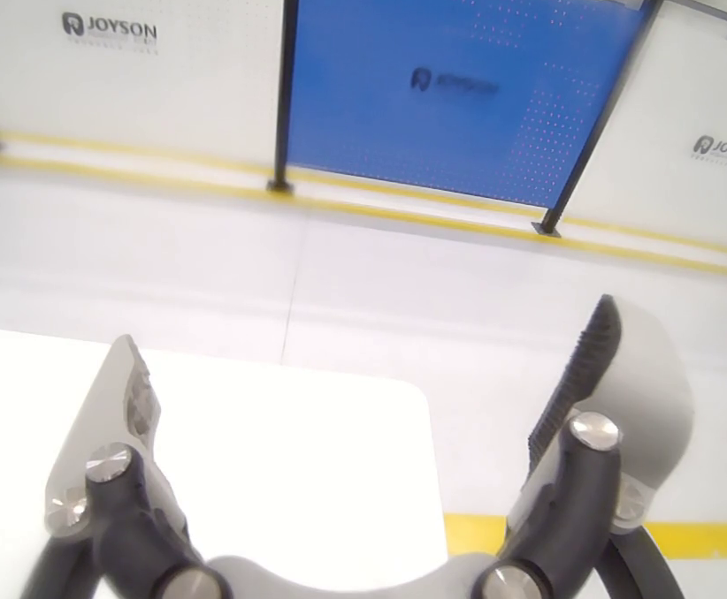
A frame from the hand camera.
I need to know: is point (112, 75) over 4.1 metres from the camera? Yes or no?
no

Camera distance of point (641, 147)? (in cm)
207.9 centimetres

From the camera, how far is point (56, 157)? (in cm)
192.5 centimetres

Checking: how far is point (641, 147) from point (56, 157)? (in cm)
280.5 centimetres

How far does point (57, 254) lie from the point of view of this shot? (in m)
1.478 metres

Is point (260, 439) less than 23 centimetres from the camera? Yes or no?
no

